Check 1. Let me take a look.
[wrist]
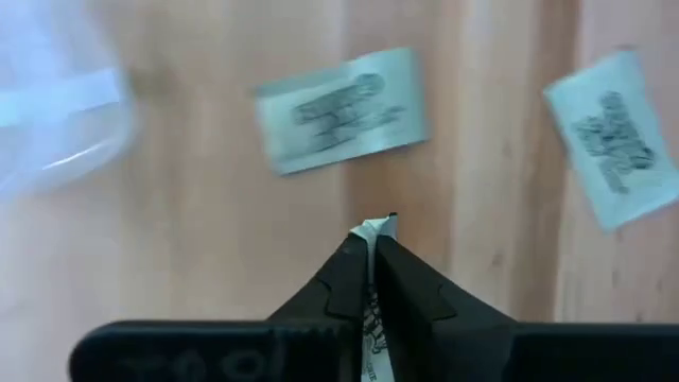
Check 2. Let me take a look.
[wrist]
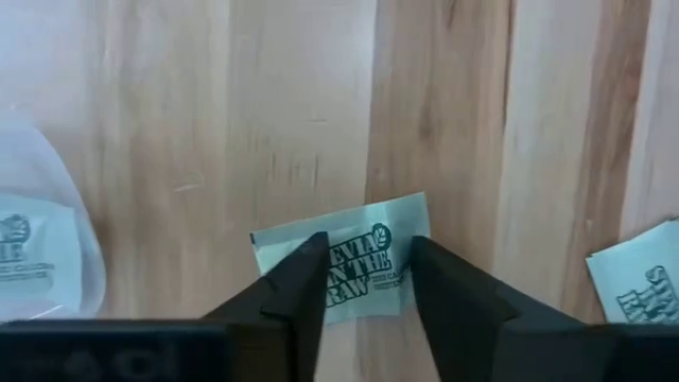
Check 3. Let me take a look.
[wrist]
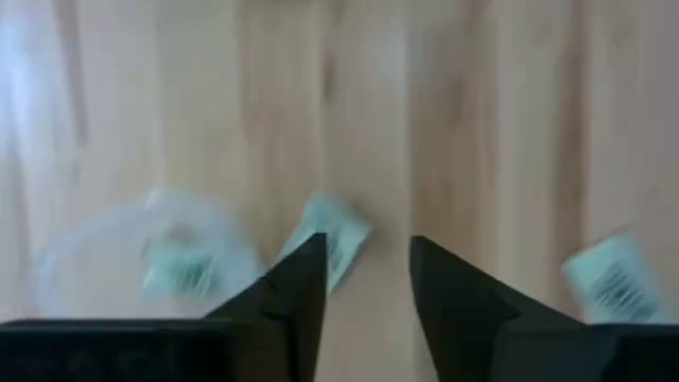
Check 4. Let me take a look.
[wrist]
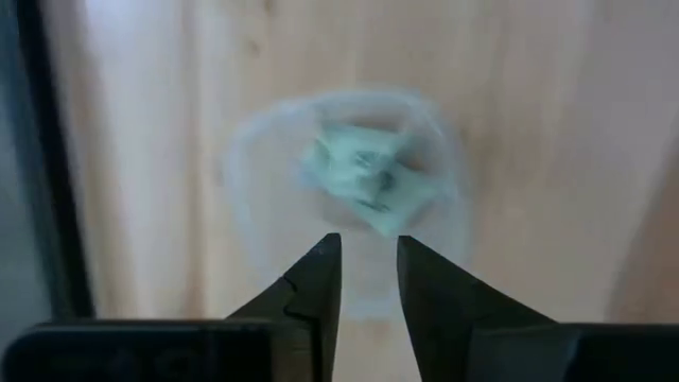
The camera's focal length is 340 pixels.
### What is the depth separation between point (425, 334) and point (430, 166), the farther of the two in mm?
101mm

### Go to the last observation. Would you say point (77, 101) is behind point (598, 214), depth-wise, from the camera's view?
yes

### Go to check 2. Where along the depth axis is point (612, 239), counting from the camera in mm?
119mm

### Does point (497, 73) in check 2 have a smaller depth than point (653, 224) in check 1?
yes

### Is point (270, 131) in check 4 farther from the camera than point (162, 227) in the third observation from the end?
yes

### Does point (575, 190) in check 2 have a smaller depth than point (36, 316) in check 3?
yes

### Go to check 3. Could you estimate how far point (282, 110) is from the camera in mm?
198mm

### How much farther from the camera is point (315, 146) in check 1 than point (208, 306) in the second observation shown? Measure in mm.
30mm

